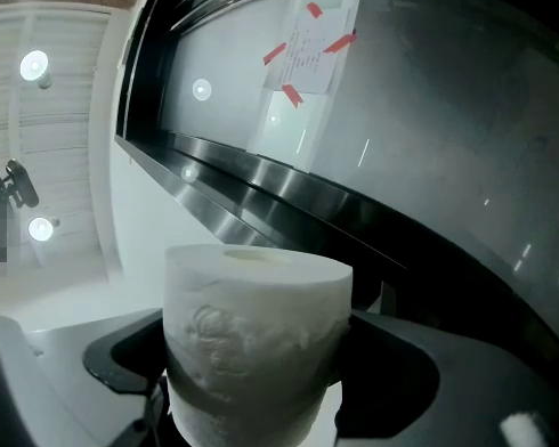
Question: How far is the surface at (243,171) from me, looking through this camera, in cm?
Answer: 58.4 cm

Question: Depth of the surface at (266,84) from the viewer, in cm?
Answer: 48.6 cm

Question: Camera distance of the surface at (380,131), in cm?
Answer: 35.0 cm

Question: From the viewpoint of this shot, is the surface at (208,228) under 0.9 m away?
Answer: yes

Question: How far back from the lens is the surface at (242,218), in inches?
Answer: 12.8 in

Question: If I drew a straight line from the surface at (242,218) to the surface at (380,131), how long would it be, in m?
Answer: 0.365 m

